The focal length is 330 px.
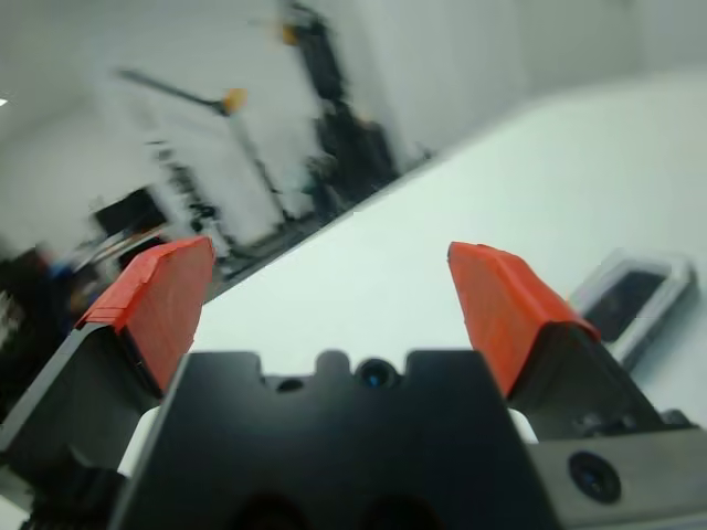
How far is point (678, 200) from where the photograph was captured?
0.335 meters

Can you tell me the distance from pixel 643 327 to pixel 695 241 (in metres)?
0.155

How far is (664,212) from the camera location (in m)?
0.329

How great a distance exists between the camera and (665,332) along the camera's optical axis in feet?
0.714

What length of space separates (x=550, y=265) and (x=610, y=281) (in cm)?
8.7

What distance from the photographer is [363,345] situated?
13.94 inches

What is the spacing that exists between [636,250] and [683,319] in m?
0.102

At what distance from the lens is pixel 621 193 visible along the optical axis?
0.392 m

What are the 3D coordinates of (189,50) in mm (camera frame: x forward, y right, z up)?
(2876, -1245, 1983)

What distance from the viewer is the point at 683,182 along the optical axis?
357 mm

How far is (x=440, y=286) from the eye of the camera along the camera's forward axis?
38.6 cm

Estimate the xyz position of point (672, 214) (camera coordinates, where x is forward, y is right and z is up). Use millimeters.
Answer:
(320, 337, 62)

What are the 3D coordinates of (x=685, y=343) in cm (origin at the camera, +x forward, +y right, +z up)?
(20.6, 22.6, -4.2)

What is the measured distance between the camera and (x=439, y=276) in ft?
1.328

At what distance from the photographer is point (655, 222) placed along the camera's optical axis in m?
0.321
